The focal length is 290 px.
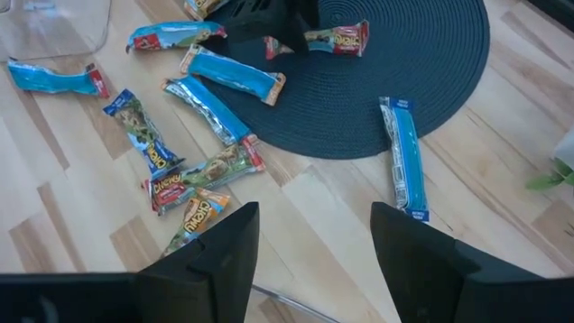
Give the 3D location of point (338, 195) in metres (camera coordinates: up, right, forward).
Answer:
(-0.036, 0.056, 0.315)

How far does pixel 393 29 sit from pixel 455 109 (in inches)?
5.13

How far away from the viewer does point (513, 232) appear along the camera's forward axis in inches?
11.54

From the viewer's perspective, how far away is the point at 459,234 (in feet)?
0.97

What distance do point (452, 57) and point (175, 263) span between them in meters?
0.40

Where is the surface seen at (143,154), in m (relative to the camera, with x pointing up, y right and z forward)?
(0.007, -0.159, 0.324)

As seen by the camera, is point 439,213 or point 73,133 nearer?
point 439,213

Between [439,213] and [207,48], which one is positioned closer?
[439,213]

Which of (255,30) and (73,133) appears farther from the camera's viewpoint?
(73,133)

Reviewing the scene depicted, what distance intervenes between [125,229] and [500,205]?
0.40m

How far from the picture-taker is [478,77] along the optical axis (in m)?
0.35

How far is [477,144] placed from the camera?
32.5cm

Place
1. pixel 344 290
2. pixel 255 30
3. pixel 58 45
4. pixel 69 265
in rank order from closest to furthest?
pixel 255 30 → pixel 344 290 → pixel 69 265 → pixel 58 45

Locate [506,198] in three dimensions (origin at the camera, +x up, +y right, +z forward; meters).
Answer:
(-0.038, 0.231, 0.304)

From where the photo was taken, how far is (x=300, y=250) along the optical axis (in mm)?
300

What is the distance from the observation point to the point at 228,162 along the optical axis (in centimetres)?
31.3

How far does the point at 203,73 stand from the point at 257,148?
0.12 meters

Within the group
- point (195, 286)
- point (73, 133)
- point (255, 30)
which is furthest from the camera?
point (73, 133)

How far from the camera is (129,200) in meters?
0.33

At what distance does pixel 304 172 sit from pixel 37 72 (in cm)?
34.7

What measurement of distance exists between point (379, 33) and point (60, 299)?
16.18 inches

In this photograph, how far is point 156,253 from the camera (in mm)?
307

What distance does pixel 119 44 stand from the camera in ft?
1.30
